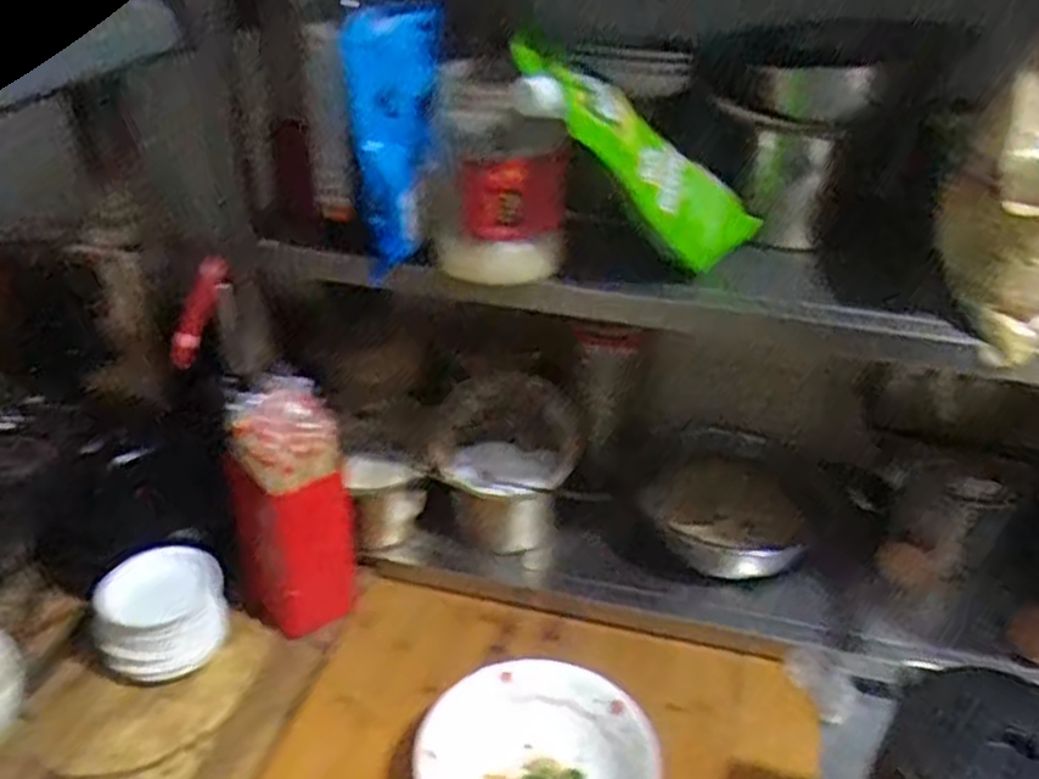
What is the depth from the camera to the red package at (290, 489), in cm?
81.2
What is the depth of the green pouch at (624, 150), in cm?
66.3
